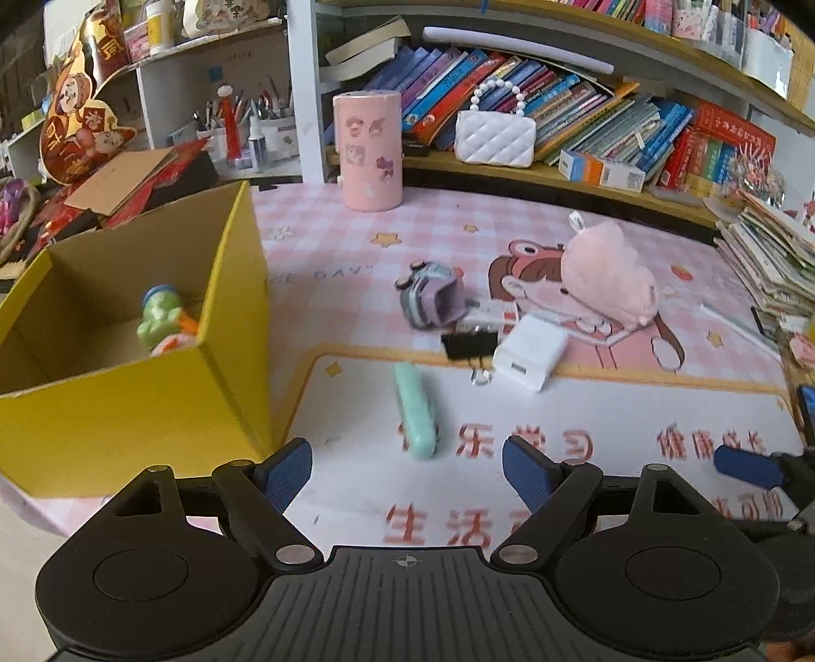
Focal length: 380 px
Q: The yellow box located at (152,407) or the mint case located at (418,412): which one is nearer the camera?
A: the yellow box
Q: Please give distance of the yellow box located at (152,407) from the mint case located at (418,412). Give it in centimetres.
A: around 15.6 cm
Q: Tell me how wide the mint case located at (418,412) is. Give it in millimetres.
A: around 21 mm
